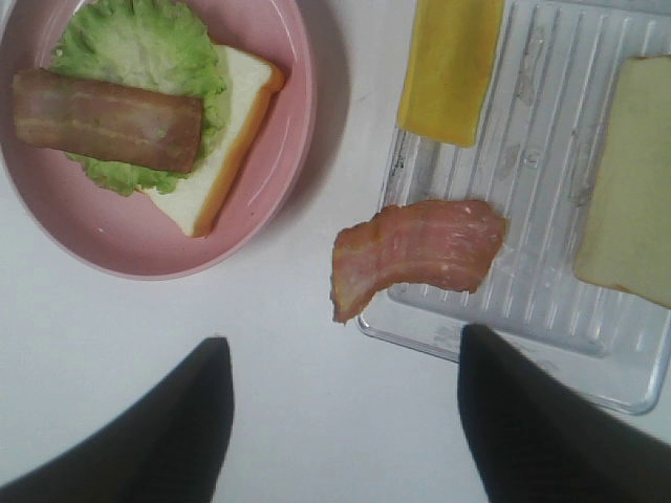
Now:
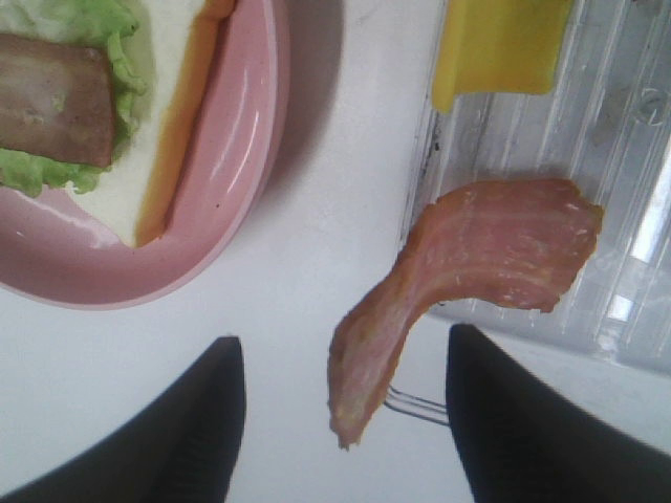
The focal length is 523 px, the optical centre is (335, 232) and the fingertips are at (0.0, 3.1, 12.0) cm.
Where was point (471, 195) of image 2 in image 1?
[423, 208]
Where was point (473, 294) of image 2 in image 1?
[424, 280]
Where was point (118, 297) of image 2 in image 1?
[170, 270]
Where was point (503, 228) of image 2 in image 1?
[444, 232]
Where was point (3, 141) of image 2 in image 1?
[116, 156]
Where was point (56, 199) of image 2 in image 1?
[141, 200]
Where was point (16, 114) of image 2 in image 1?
[130, 138]
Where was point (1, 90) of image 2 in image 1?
[123, 123]
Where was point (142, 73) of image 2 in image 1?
[222, 116]
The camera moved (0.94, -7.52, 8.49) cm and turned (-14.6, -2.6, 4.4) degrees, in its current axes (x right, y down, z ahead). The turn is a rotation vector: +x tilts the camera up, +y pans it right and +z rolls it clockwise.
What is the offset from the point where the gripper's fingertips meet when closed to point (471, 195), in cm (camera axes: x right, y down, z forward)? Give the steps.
Same point in image 1: (423, 208)
Lens distortion: small
Corrected for the turn = (423, 208) rotated by (14.6, 2.6, -4.4) degrees = (445, 61)
Shift in y = 61 - 195 = -134 px
Pixels from centre = 61 - 232 = -171 px
Depth = (focal length * move down - pixels from centre * move ahead) / shift = (523 * (-7.52) - (-171) * 8.49) / (-134) = (-3932.96 - (-1451.79)) / (-134) = -2481.17 / (-134) = 18.5 cm
Right of the camera = (x - centre x) * depth / focal length = (471 - 335) * 18.5 / 523 = 4.8 cm
Down from the camera = (y - centre y) * depth / focal length = (195 - 232) * 18.5 / 523 = -1.3 cm
Offset = (right, down, depth) - fingertips = (4.8, -1.3, 18.5) - (0.0, 3.1, 12.0) = (4.8, -4.4, 6.5) cm
Is that point where the fingertips would close? no
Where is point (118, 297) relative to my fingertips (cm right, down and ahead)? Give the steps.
Same point in image 1: (170, 270)
Lens distortion: small
Corrected for the turn = (170, 270) rotated by (14.6, 2.6, -4.4) degrees = (192, 148)
Shift in y = 148 - 297 = -149 px
Pixels from centre = 148 - 232 = -84 px
Depth = (focal length * move down - pixels from centre * move ahead) / shift = (523 * (-7.52) - (-84) * 8.49) / (-149) = (-3932.96 - (-713.16)) / (-149) = -3219.8 / (-149) = 21.6 cm
Right of the camera = (x - centre x) * depth / focal length = (118 - 335) * 21.6 / 523 = -9.0 cm
Down from the camera = (y - centre y) * depth / focal length = (297 - 232) * 21.6 / 523 = 2.7 cm
Offset = (right, down, depth) - fingertips = (-9.0, 2.7, 21.6) - (0.0, 3.1, 12.0) = (-9.0, -0.4, 9.6) cm
Is that point where the fingertips would close? no
